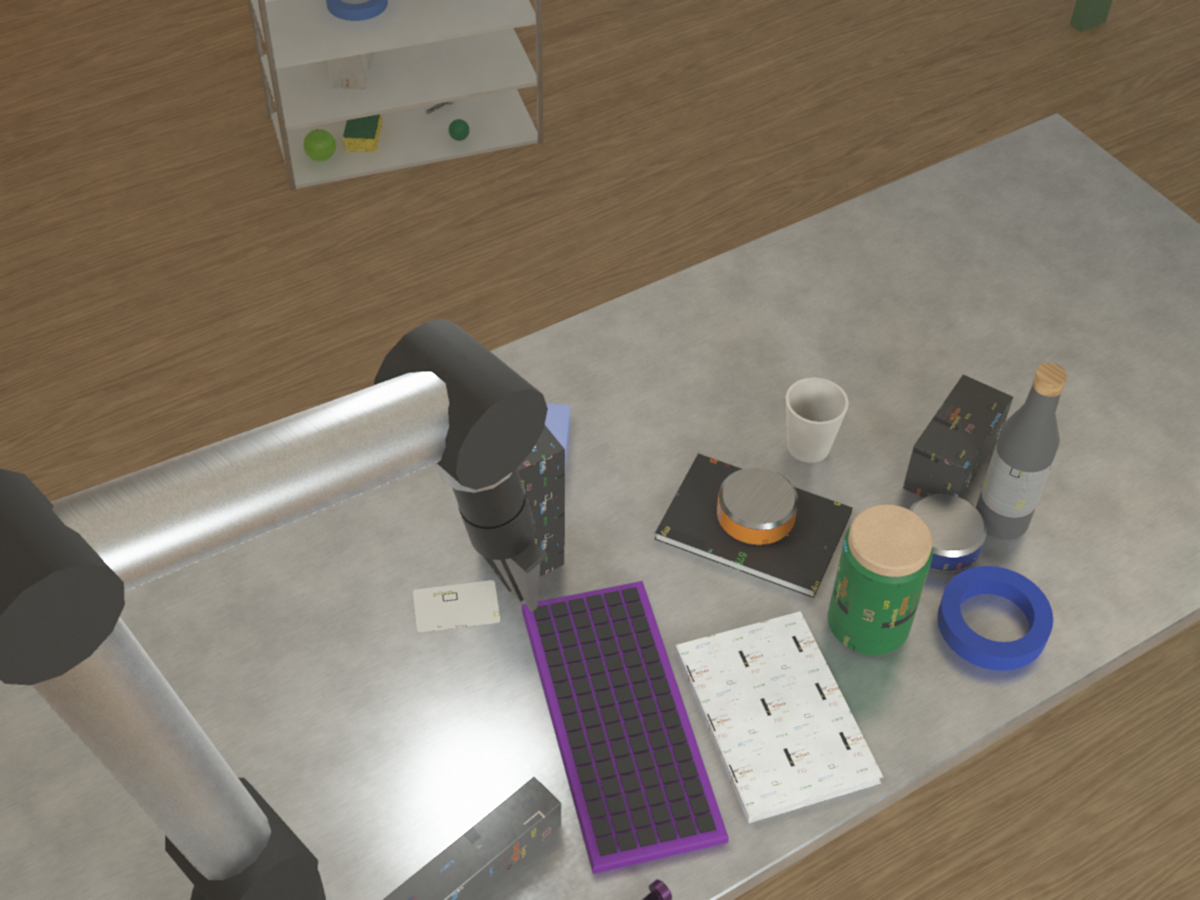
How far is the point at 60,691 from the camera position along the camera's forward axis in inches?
38.36

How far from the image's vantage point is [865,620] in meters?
1.543

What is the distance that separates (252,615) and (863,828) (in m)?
0.990

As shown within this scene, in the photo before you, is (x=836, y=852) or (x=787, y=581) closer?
(x=787, y=581)

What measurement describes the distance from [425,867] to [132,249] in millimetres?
1854

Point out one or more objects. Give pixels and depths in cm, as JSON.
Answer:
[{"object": "can", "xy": [757, 506], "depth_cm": 165.4}, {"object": "bottle", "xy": [1023, 458], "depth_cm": 159.0}]

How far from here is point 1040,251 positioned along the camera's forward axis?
1.994m

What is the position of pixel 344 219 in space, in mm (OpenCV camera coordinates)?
(-490, -442, 2986)

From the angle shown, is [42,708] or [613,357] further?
[613,357]

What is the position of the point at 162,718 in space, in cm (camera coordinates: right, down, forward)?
(-29.8, 18.3, 106.2)

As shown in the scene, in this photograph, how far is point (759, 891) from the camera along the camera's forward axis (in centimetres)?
211.4

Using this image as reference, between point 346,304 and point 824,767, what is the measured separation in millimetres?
1608

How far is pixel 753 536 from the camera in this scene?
1.650 metres

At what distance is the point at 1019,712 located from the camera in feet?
5.086

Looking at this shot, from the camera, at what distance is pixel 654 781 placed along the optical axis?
4.837ft

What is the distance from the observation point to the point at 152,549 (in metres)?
0.949

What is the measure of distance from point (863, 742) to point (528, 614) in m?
0.359

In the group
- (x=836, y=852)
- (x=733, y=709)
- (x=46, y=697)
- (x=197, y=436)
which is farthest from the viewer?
(x=197, y=436)
